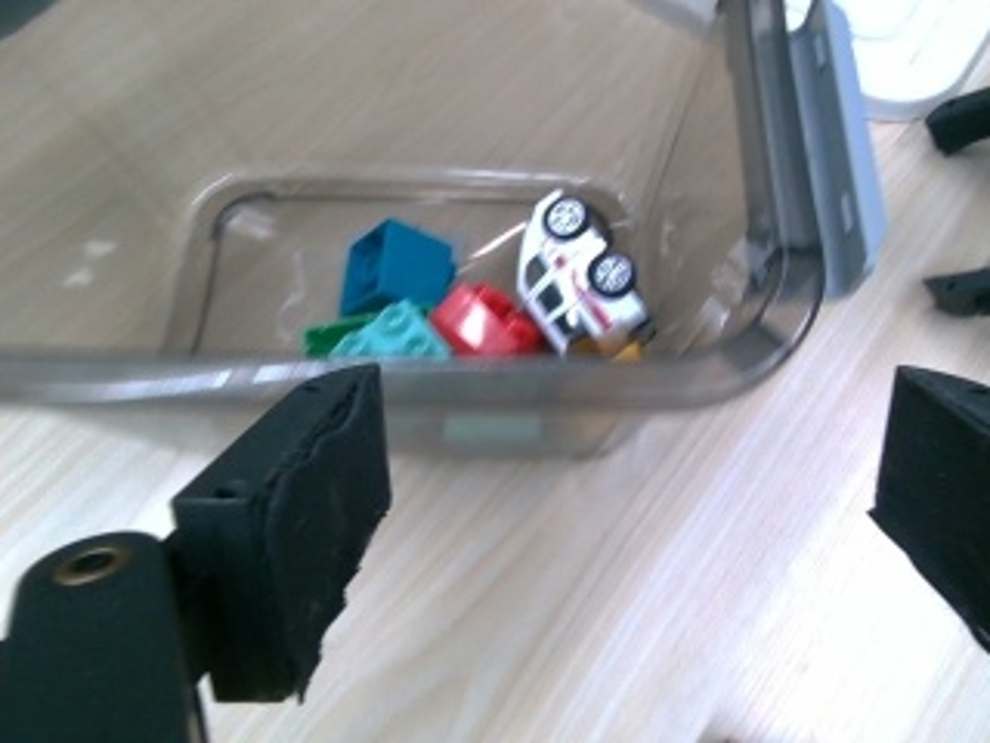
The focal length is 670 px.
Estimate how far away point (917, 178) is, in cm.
31.3
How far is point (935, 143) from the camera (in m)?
0.313
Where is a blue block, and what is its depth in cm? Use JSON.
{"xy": [391, 270], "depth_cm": 24.6}
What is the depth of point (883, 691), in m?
0.235
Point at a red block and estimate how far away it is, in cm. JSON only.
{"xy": [484, 326], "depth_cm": 22.8}
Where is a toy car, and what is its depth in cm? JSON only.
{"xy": [586, 286], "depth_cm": 23.8}
